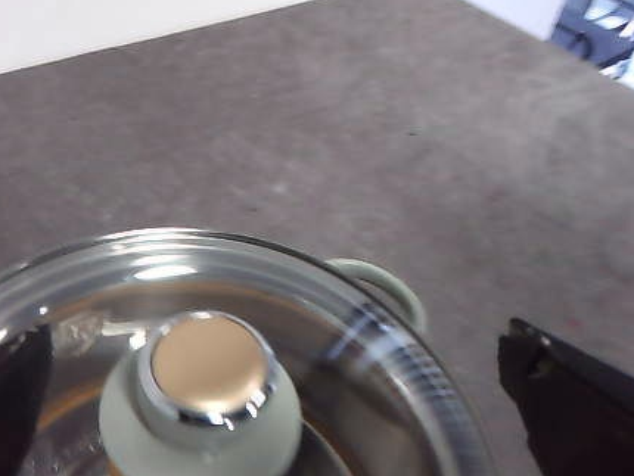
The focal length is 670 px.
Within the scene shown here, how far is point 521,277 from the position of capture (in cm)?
58.6

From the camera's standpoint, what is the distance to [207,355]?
23.2 centimetres

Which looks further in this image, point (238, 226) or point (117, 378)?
point (238, 226)

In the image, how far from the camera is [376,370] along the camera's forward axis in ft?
1.113

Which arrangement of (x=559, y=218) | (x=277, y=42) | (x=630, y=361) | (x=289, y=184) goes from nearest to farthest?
(x=630, y=361)
(x=289, y=184)
(x=559, y=218)
(x=277, y=42)

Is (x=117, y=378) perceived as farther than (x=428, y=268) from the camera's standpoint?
No

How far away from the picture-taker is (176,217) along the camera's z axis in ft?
1.814

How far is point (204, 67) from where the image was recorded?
0.742 meters

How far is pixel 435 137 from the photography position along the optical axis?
2.382 feet

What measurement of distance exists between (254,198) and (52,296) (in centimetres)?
29.7

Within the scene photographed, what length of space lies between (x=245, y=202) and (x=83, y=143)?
0.528 feet

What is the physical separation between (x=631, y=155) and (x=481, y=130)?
17.4 cm

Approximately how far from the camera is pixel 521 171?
2.324 ft

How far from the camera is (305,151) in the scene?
2.167ft

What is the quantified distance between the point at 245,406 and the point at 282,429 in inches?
0.99

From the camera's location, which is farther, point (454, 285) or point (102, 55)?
point (102, 55)

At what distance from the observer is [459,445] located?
0.302m

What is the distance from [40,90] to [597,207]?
0.567 metres

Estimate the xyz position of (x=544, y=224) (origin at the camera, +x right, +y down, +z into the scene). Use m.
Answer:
(0.215, -0.013, 0.649)

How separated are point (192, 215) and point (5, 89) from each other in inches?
9.90

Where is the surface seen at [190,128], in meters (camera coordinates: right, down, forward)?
(-0.124, -0.108, 0.650)

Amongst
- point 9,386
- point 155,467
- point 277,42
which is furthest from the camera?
point 277,42

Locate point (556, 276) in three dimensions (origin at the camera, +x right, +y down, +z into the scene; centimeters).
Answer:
(20.7, 3.3, 59.7)
